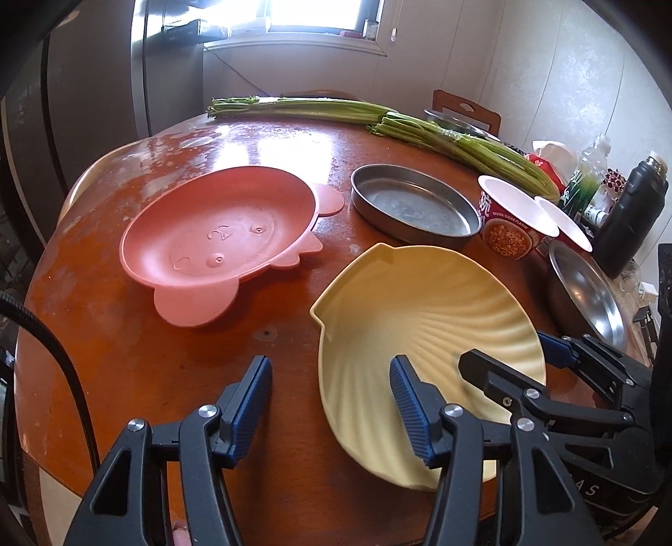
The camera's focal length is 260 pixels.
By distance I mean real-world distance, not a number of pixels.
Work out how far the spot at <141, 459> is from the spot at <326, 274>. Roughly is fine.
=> 6 inches.
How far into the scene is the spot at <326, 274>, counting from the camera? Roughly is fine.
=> 7 inches.
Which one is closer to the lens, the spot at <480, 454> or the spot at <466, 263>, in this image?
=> The spot at <480, 454>.
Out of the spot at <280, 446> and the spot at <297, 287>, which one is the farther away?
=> The spot at <297, 287>.
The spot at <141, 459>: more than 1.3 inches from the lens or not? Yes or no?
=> Yes.
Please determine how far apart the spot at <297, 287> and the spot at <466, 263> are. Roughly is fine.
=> 5 inches.
